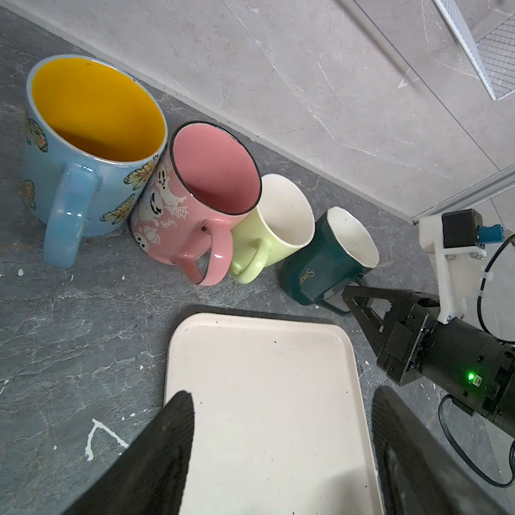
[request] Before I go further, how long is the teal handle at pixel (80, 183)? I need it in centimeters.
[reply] I'd guess 6.9 centimeters.
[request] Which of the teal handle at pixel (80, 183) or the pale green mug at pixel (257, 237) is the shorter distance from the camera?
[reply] The teal handle is in front.
